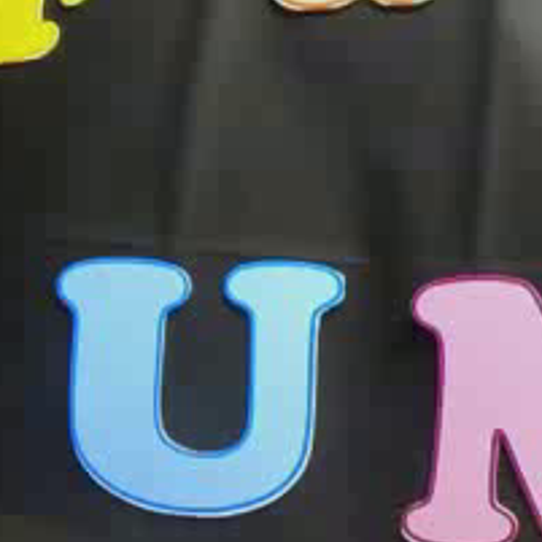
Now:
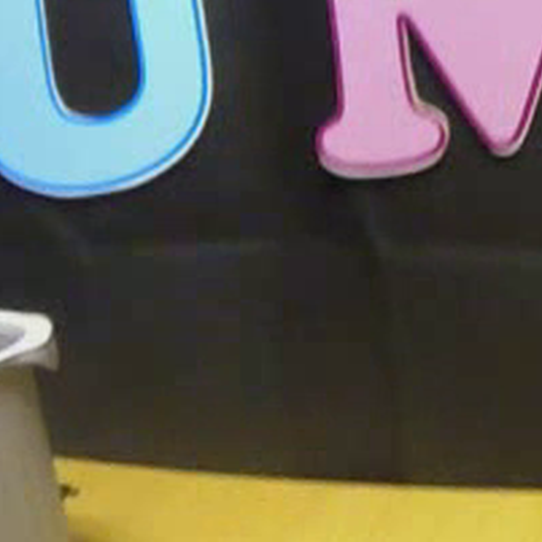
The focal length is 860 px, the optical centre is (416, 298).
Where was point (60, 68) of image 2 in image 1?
[170, 397]
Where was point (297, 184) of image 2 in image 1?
[371, 541]
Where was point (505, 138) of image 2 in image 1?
out of view
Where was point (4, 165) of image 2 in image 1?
[93, 468]
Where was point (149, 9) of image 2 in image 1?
[267, 368]
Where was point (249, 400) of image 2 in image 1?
out of view
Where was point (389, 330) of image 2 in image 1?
out of view
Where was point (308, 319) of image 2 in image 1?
out of view
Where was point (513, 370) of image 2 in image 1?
out of view
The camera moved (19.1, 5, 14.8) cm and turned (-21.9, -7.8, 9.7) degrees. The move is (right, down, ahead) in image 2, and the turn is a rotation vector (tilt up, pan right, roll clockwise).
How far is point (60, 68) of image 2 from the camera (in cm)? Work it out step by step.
In image 1: (170, 397)
Lens distortion: too large to triangulate
Depth ≈ 73.3 cm
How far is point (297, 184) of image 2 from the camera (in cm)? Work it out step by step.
In image 1: (371, 541)
Lens distortion: too large to triangulate
Depth ≈ 68.9 cm
